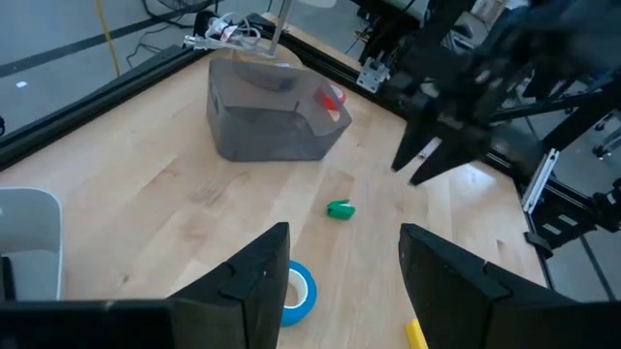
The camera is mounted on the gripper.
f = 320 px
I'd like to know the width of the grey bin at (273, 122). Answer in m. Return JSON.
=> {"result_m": 0.214}
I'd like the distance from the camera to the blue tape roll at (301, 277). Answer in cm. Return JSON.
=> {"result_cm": 33.5}
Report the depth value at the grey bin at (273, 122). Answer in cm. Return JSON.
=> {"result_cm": 41.8}
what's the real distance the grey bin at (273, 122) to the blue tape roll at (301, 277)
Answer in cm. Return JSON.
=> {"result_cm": 20.2}
